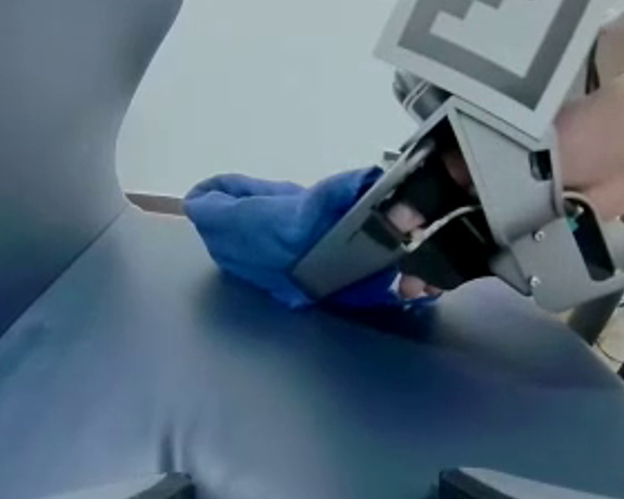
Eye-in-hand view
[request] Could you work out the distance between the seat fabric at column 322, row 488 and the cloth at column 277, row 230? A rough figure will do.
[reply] roughly 5 inches
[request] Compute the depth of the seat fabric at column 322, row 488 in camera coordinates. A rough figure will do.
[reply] roughly 4 inches
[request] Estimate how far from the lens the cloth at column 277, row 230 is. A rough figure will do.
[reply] roughly 7 inches
